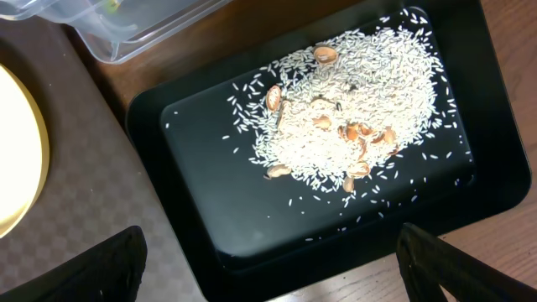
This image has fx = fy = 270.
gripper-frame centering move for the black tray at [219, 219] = left 43 mm, then down 89 mm
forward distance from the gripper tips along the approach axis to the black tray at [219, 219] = 126 mm
